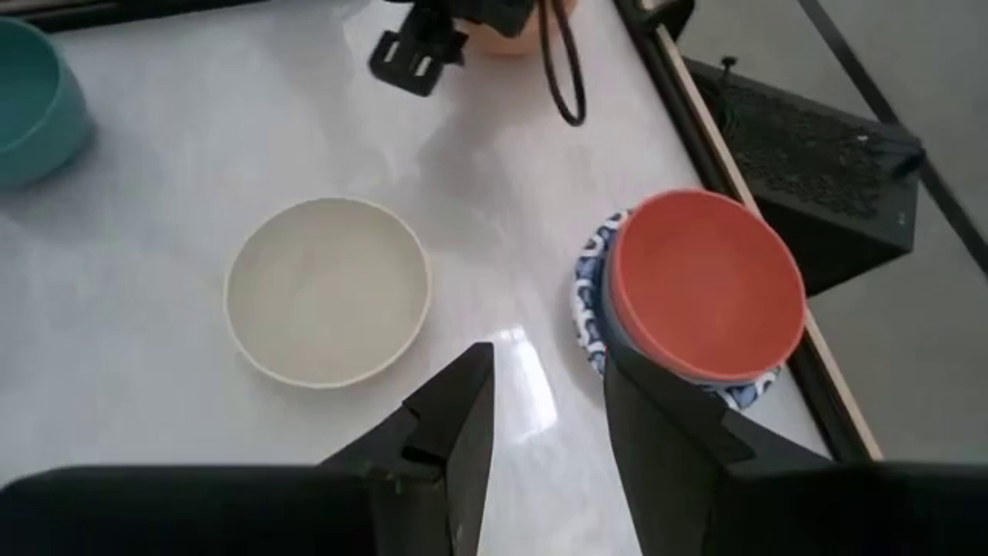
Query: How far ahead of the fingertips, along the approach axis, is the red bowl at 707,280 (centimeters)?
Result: Roughly 29.9 centimeters ahead of the tips.
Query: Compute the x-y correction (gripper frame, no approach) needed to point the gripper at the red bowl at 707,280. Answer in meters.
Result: Move the gripper 0.164 meters to the right and 0.092 meters down.
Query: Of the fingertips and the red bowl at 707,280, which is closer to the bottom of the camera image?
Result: The fingertips are nearer the bottom of the camera image than the red bowl at 707,280.
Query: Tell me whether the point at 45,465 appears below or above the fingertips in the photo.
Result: In the photo, the point at 45,465 is below the fingertips.
